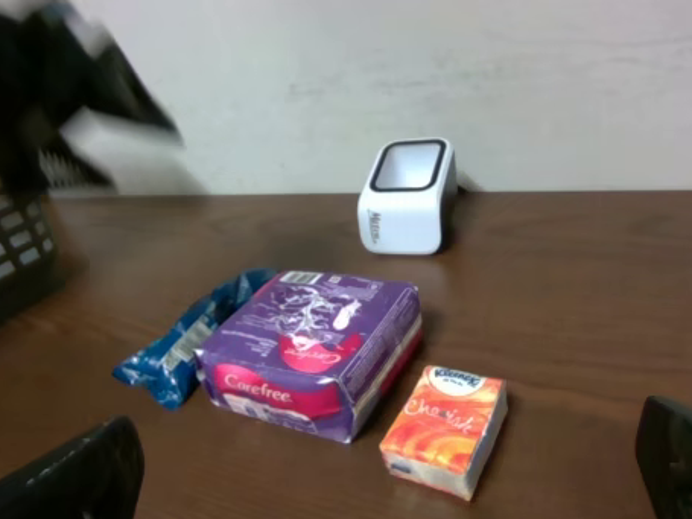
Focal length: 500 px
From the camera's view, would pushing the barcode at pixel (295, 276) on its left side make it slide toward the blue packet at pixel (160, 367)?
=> no
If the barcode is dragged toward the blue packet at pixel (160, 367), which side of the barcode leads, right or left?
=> left
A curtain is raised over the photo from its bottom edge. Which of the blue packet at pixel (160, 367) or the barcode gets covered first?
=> the blue packet
